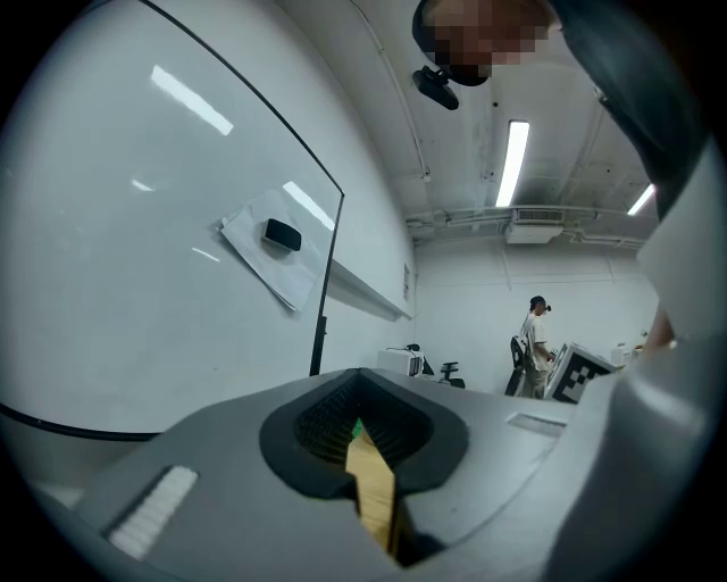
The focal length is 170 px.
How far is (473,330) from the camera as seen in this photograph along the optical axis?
2.829 metres

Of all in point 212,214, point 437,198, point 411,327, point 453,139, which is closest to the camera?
point 212,214

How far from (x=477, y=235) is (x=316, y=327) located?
13.098 feet

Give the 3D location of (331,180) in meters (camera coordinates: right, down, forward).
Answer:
(-0.144, -0.479, 0.669)

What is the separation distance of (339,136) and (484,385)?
157.05 inches

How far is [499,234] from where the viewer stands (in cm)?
307.7

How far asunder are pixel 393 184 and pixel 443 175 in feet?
2.583

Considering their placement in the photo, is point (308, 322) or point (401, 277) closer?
point (308, 322)

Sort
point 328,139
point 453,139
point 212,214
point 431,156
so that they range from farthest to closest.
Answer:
point 431,156
point 453,139
point 328,139
point 212,214

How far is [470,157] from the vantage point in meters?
1.785

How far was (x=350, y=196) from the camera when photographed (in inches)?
46.77

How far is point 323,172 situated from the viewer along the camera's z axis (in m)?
0.616

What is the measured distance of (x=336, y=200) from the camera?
2.319 feet

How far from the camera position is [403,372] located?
4.448 feet

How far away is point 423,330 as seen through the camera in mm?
3186

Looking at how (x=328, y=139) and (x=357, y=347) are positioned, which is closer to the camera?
(x=328, y=139)

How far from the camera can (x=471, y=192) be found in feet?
7.705

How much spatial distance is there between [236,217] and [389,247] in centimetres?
178.5

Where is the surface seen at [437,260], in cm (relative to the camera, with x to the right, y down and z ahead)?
(156.9, -61.1, 345.9)

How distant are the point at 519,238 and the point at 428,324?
250.2cm

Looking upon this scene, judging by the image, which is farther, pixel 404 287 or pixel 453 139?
pixel 404 287

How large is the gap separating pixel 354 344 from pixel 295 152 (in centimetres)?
139.0

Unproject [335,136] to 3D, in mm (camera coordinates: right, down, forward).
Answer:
(-211, -1131, 1013)
